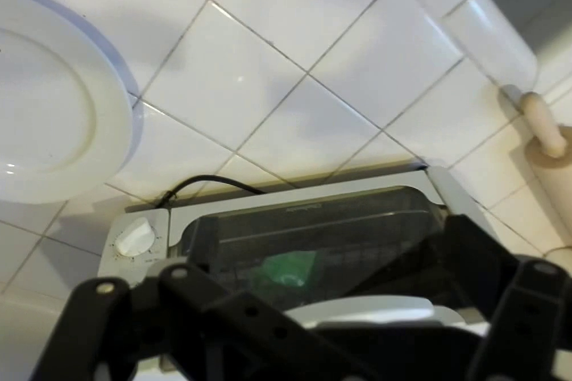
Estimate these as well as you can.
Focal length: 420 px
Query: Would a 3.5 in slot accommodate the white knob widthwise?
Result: Yep.
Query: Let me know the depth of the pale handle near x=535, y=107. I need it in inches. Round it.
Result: Close to 16 in.
